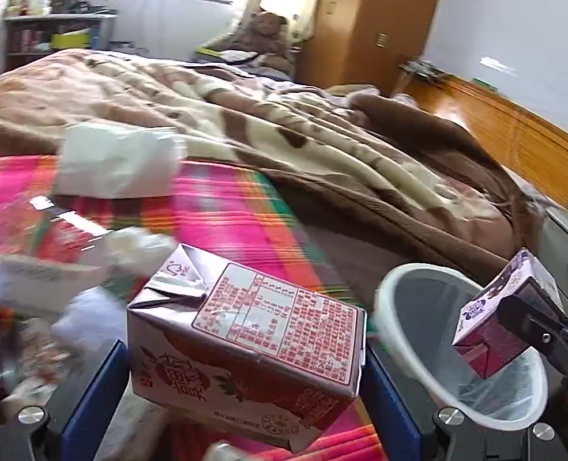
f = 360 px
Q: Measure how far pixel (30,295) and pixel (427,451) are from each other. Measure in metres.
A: Roughly 0.21 metres.
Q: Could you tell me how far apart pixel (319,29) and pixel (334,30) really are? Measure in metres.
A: Around 0.25 metres, point to point.
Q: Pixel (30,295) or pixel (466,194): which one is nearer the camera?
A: The nearer one is pixel (30,295).
